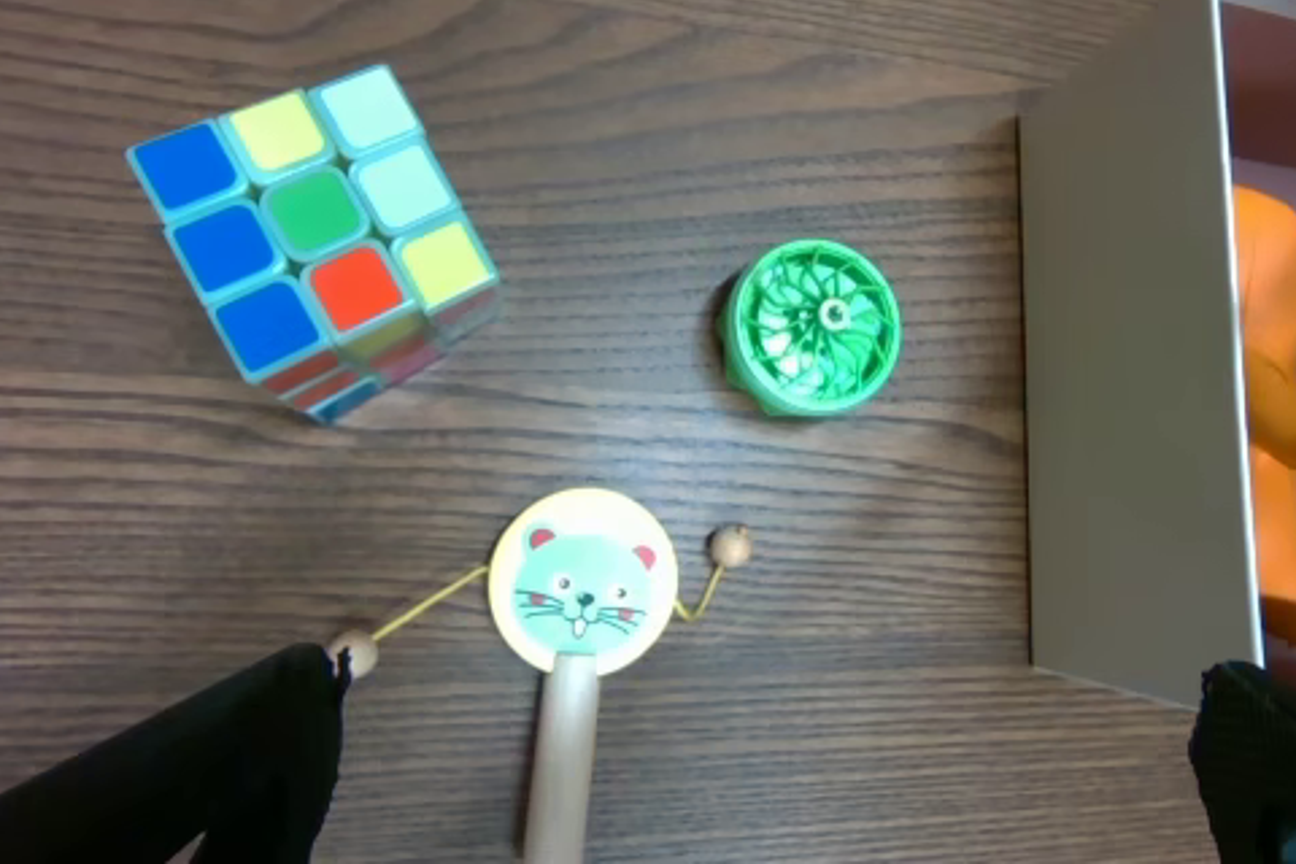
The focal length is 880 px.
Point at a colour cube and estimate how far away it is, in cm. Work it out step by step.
Location: (319, 238)
Endpoints: (202, 301), (444, 176)
Size in pixels = √((444 − 202)² + (301 − 176)²) = 272 px
Actual size ≈ 5.5 cm
Distance = focal length × actual size ÷ size in pixels = 880 × 5.5 ÷ 272 = 17.8 cm
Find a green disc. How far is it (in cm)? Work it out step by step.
Location: (816, 328)
Endpoints: (811, 238), (811, 417)
Size in pixels = 417 − 238 = 179 px
Actual size ≈ 5.2 cm
Distance = focal length × actual size ÷ size in pixels = 880 × 5.2 ÷ 179 = 25.6 cm
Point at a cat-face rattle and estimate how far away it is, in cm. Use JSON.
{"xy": [584, 592], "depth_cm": 23.5}
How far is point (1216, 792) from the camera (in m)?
0.091
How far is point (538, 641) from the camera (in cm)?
22.9
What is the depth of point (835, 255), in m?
0.256
